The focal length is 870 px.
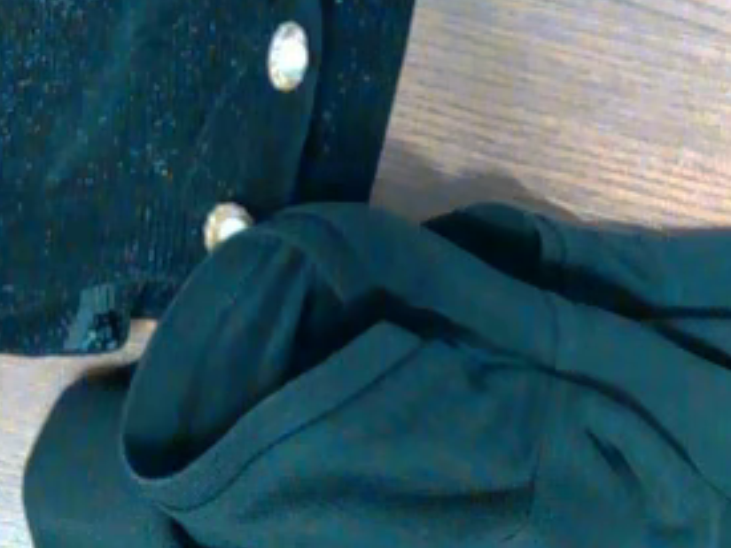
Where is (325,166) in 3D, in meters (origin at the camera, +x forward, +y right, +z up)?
(0.358, -0.017, 0.044)

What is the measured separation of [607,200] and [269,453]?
0.621 ft

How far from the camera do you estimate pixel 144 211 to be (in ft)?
0.927

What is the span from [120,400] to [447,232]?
146 millimetres

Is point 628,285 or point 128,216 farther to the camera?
point 628,285

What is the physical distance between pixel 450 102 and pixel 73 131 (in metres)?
0.160

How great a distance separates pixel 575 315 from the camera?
13.02 inches

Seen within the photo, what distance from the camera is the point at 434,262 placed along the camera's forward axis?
309 mm

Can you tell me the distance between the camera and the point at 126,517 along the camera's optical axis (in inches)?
12.31

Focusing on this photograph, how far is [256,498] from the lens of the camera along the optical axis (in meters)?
0.273

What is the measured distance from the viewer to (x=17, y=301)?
0.287 m

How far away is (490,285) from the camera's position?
31.8cm

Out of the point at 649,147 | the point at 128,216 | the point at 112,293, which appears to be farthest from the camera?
the point at 649,147

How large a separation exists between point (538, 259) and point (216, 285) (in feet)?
0.441

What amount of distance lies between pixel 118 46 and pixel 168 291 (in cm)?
8.7

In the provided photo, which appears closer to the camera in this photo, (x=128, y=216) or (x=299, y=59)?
(x=128, y=216)

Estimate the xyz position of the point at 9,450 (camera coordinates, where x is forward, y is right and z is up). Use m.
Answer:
(0.328, -0.138, -0.069)

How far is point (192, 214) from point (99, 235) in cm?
3.1

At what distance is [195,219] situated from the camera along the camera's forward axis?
28.5cm

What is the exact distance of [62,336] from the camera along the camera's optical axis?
0.990 feet

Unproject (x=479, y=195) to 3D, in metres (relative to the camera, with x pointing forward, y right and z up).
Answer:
(0.370, 0.048, 0.033)

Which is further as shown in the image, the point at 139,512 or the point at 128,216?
the point at 139,512

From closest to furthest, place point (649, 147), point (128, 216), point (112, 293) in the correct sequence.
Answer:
point (128, 216) → point (112, 293) → point (649, 147)
